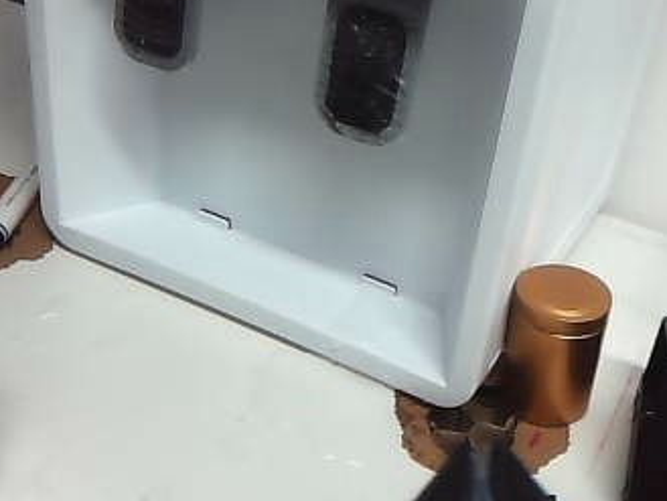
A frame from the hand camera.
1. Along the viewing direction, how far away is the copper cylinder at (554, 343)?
41 cm.
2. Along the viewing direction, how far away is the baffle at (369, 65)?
37 cm.
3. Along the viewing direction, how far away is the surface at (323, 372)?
45 cm.
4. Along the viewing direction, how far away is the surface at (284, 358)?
46 cm.
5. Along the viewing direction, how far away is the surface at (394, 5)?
36 cm.
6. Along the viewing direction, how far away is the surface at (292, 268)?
49 cm.
